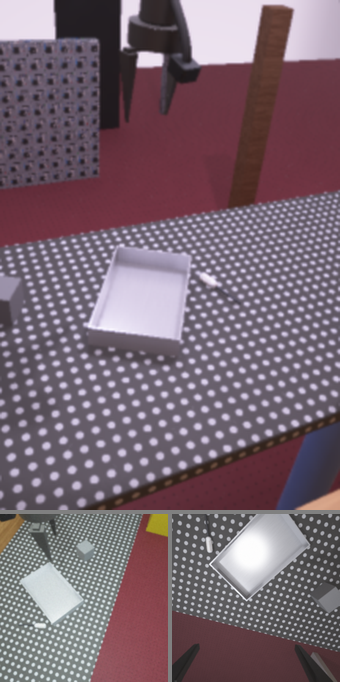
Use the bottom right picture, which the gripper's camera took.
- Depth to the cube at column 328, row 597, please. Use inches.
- approximately 15.0 in
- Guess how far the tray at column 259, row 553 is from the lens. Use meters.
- approximately 0.380 m
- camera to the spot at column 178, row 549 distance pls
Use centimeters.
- approximately 36.3 cm
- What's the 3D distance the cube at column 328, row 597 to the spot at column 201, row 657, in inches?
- approximately 68.2 in
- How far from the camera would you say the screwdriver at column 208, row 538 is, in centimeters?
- approximately 34.6 cm
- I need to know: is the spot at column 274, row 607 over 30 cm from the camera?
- yep
